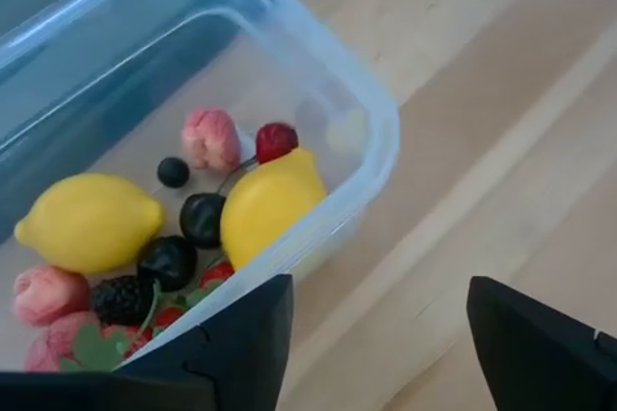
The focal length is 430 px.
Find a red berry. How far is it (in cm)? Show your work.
Pixel: (277, 140)
Edge pixels: (256, 146), (295, 133)
Apparent span = √((295 - 256)² + (146 - 133)²) = 41 px
Physical span ≈ 1.9 cm
Distance from the camera = focal length · physical span / apparent span = 430 · 1.9 / 41 = 19.9 cm
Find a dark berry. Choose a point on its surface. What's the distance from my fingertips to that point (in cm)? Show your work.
Where the fingertips would meet: at (374, 297), depth ≈ 11.0 cm
Dark berry: at (119, 295), depth ≈ 17.8 cm
Forward = object depth - fingertip depth = 17.8 - 11.0 = 6.8 cm
Right of the fingertips ≈ -10.1 cm
Down from the fingertips ≈ 1.2 cm
Straight-line distance = √(forward² + right² + down²) = √(6.8² + (-10.1)² + 1.2²) = 12.2 cm
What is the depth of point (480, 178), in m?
0.209
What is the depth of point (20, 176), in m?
0.229
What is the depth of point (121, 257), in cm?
18.6
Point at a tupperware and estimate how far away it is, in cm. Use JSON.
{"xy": [93, 107], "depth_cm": 23.8}
